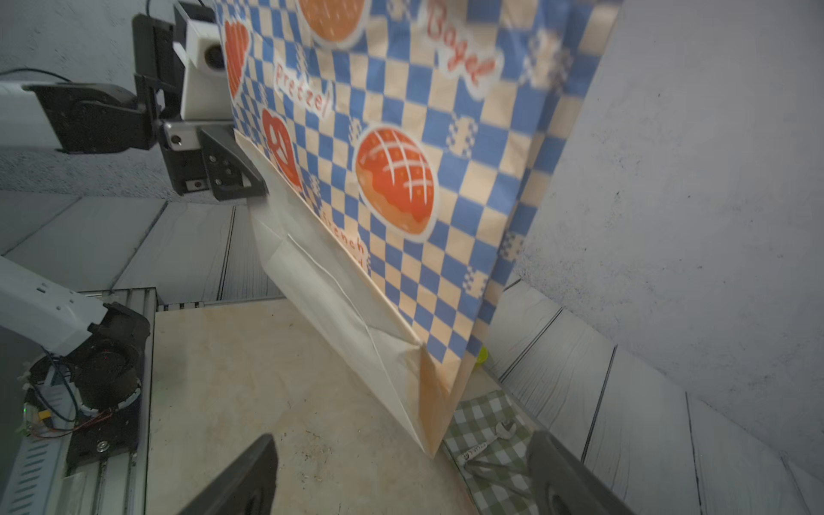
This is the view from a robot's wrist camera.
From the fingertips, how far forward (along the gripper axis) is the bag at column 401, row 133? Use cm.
6.7 cm
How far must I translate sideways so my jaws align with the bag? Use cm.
0.4 cm to the left
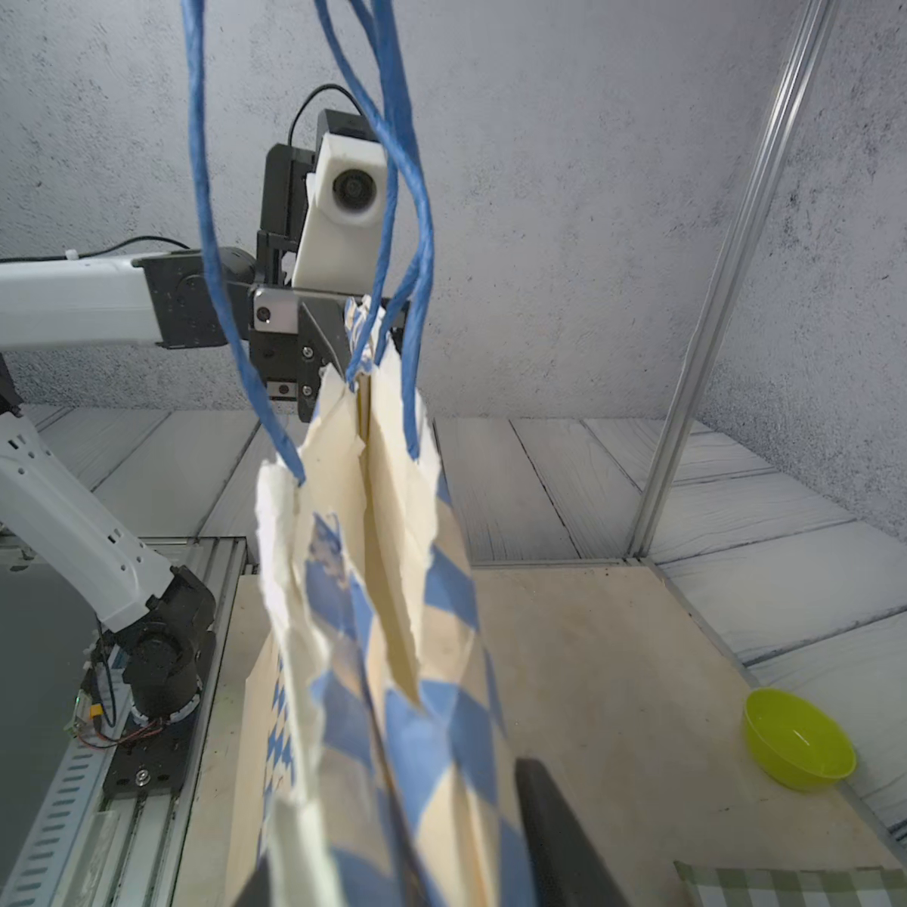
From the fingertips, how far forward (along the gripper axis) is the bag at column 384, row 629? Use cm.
1.3 cm
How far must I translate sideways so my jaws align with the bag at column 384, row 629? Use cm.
1.0 cm to the left
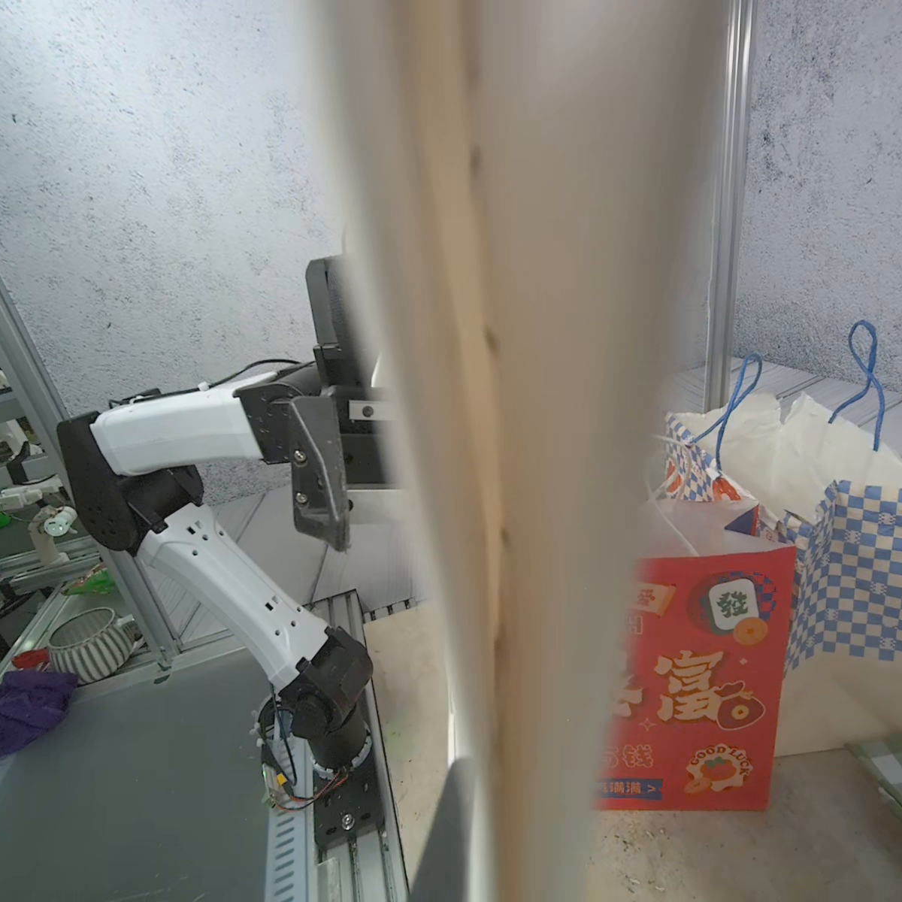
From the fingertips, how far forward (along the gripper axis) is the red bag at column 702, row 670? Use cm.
25.3 cm
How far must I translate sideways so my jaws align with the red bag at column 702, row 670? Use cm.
18.1 cm to the right
